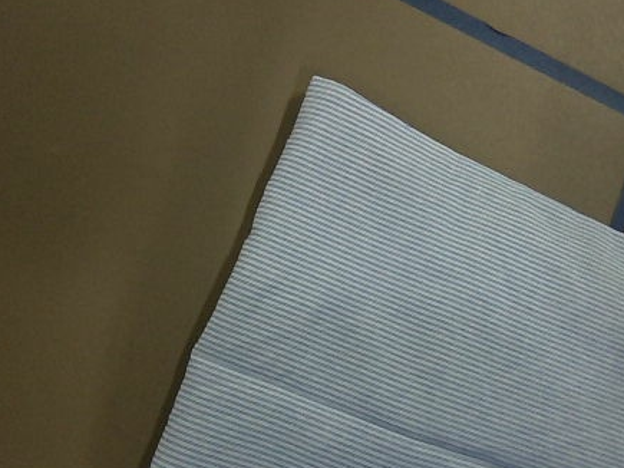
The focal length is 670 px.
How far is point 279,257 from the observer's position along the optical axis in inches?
11.75

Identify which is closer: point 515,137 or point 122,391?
point 122,391

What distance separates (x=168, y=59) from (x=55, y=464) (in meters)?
0.178

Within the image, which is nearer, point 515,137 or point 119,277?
point 119,277

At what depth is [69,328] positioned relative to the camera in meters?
0.283

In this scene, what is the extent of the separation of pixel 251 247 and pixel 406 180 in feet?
0.255

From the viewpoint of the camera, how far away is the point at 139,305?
0.945ft

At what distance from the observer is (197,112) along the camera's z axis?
0.300 m

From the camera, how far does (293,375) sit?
0.293m

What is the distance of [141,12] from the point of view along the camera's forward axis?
30.2cm

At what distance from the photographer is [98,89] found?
0.968ft

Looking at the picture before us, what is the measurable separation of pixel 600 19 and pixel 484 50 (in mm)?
68

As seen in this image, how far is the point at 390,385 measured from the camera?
29.6 cm

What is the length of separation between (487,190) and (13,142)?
0.209m

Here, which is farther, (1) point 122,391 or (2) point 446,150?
(2) point 446,150

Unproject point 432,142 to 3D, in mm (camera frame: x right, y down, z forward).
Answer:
(56, -43, 311)

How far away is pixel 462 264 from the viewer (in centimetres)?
30.9

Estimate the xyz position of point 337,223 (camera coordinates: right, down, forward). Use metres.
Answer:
(0.012, -0.005, 0.302)

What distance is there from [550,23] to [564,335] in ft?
0.507

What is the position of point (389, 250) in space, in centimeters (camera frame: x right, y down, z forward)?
(3.6, 0.8, 30.6)

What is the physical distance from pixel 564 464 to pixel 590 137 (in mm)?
159
